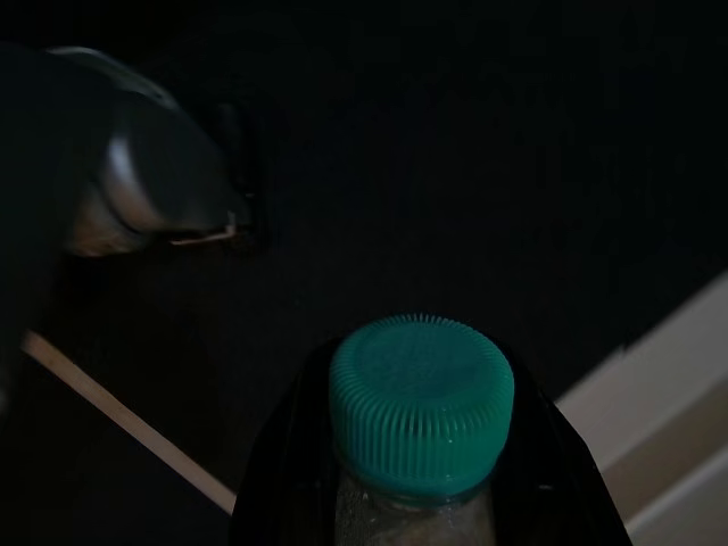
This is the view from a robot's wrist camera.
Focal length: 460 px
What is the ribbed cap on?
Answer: The ribbed cap is on top of a bottle.
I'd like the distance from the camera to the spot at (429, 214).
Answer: 599 mm
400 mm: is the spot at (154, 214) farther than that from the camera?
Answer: nope
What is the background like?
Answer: Very dark, almost black
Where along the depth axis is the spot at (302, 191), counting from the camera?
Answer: 579 mm
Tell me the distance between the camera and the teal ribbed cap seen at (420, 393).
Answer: 67 mm
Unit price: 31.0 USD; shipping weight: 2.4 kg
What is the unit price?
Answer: 31.0 USD
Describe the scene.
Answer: A bottle with a teal ribbed cap is seen close up, with dark gripper parts on either side of it. The surroundings are very dark, with a pale band at the right and a thin light strip at the lower left. A blurry, dim object is at the upper left.
